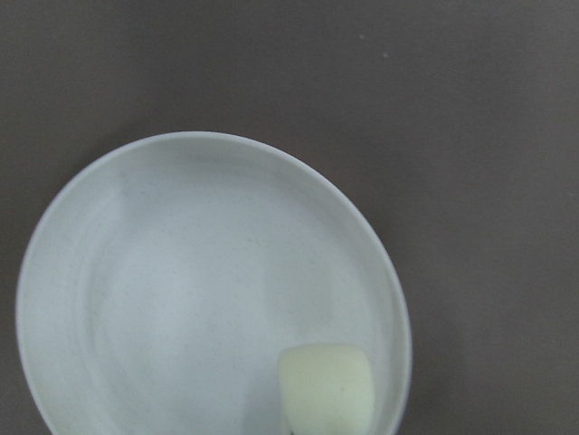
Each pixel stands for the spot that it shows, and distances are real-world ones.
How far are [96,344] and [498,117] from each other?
23.9 centimetres

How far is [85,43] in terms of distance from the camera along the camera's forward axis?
0.225 meters

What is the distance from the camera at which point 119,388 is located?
23.2 centimetres

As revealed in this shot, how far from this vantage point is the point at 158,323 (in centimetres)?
23.1

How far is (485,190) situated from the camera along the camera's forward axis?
0.201 metres

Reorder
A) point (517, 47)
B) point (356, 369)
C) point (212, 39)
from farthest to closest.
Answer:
1. point (212, 39)
2. point (517, 47)
3. point (356, 369)

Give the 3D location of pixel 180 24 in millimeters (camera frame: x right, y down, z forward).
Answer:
(-57, -99, 217)

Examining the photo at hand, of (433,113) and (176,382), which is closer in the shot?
(433,113)

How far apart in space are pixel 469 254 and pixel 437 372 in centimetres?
6.3

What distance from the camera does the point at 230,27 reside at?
0.213 meters

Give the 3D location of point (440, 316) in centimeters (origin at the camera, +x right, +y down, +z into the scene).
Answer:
(7.5, 5.0, 21.0)

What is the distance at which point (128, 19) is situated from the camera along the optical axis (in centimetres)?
22.0

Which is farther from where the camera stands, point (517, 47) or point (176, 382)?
point (176, 382)

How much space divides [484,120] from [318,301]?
119mm

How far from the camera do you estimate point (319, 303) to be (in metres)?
0.215

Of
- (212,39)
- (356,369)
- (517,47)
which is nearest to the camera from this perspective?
(356,369)

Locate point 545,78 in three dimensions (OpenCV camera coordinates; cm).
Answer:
(11.8, -6.4, 19.2)

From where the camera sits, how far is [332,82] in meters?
0.207

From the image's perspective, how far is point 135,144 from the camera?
200mm

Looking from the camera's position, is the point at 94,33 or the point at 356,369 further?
the point at 94,33

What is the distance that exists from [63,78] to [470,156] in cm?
21.8

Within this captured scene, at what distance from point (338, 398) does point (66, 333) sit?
0.158m

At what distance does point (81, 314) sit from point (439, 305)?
7.45 inches
